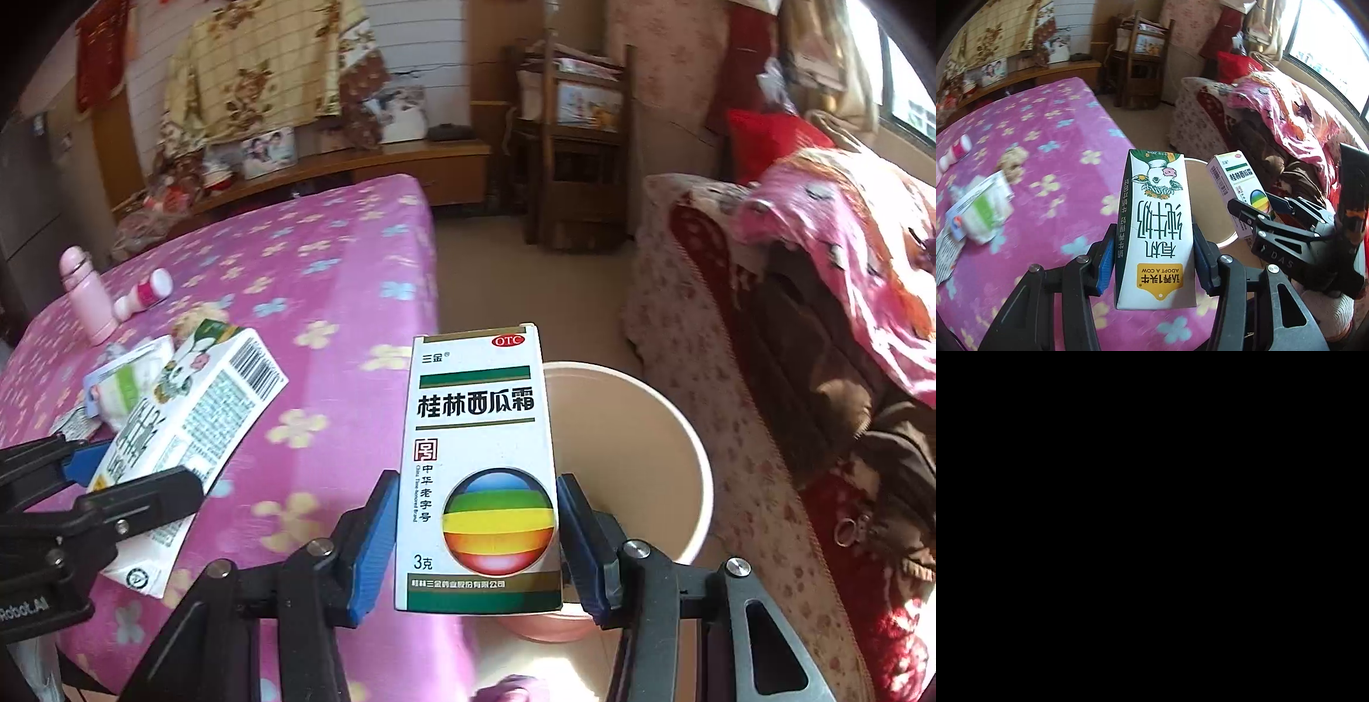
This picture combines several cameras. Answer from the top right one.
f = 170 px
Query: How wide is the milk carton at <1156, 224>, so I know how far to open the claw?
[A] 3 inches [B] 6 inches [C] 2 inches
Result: [C]
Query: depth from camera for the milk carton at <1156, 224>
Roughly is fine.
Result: 4 inches
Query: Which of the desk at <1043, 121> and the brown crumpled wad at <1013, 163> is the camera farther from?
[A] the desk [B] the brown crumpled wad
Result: [A]
